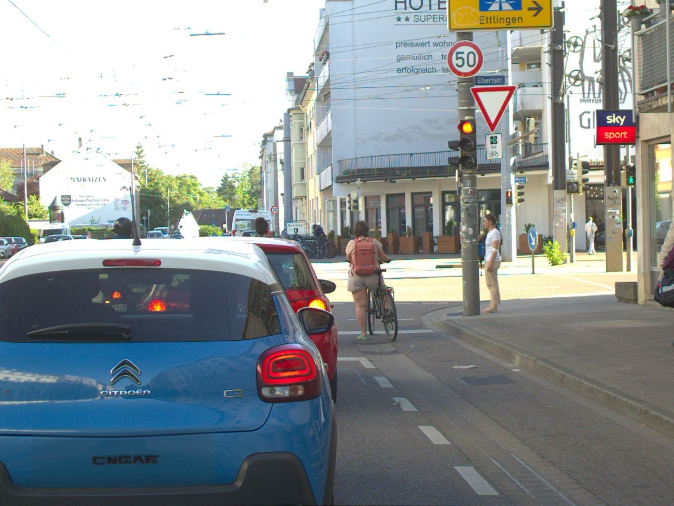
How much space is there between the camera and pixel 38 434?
5.55 meters

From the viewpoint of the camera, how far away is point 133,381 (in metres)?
5.56

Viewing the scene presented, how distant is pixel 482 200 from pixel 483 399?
5652cm

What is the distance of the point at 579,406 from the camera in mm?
12365

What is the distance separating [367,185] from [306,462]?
68.6 meters

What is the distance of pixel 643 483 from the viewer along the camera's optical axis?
8613 mm

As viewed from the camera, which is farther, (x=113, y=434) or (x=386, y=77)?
(x=386, y=77)

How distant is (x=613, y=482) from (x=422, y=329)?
12826 mm

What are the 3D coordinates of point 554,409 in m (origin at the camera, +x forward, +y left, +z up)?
(12.15, -1.83, -1.30)

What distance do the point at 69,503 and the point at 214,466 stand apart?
1.85ft

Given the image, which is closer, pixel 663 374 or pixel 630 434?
pixel 630 434

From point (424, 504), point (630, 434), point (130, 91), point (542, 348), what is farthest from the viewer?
point (130, 91)

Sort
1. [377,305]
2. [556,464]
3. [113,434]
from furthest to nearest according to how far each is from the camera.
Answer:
[377,305], [556,464], [113,434]

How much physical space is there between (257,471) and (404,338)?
14811mm

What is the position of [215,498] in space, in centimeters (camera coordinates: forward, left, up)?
(543, 46, -92)

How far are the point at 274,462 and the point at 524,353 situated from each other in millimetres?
10950

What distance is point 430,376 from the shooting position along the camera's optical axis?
1561 cm

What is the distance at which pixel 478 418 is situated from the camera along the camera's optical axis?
39.6 ft

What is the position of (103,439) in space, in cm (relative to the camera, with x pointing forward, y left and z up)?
(554, 90, -71)

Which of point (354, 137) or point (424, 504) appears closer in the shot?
point (424, 504)

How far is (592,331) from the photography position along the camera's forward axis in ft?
60.7

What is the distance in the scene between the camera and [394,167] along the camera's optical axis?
73.9 metres

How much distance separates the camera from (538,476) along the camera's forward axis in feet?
30.1
